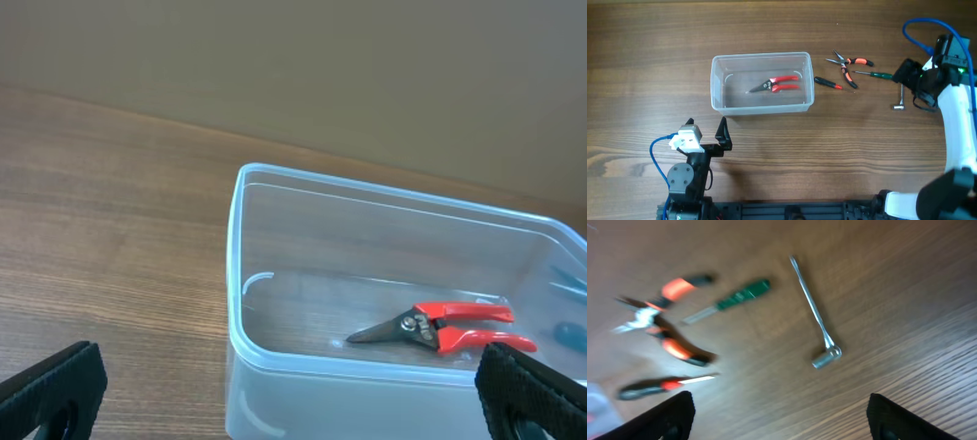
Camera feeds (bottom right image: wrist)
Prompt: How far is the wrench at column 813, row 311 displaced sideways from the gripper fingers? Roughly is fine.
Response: Right 0.04 m.

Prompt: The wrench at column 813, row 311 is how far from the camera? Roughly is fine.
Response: 0.24 m.

